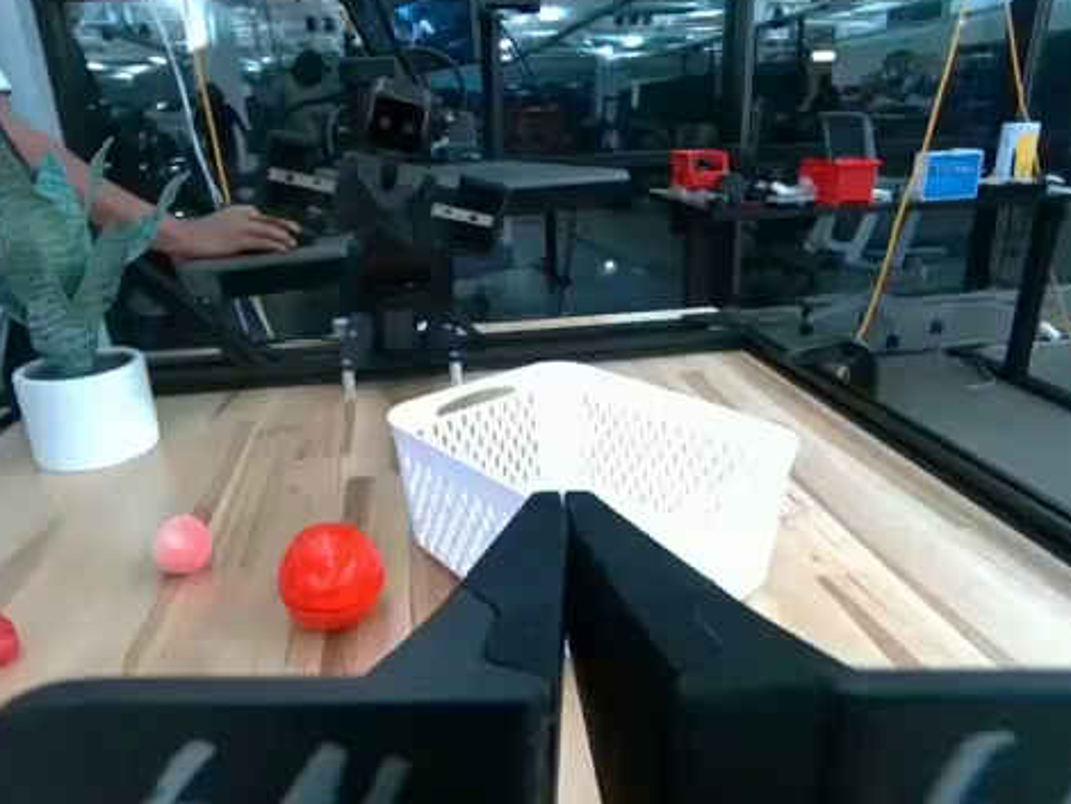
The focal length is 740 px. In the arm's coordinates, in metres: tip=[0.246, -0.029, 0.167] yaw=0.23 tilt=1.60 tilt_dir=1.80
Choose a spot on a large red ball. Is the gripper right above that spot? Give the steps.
Large red ball: pixel (331, 575)
Going straight down, the gripper lands: below the image
Error right in the image ≈ -0.099 m
Error up in the image ≈ 0.221 m
Image right, in the arm's axes = (cos(yaw), sin(yaw)) = (cos(0.23), sin(0.23)) = (0.974, 0.228)
Image up, in the arm's axes = (-sin(yaw), cos(yaw)) = (-0.228, 0.974)
Move = error right × image right + error up × image up = -0.099 × (0.974, 0.228) + 0.221 × (-0.228, 0.974) = (-0.147, 0.193) m
Target = tip + move = (0.246, -0.029) + (-0.147, 0.193) = (0.099, 0.164) m
Distance to move = √((-0.147)² + 0.193²) = 0.243 m
Lined up (within 0.02 m)? 0.243 ≥ 0.02, so no
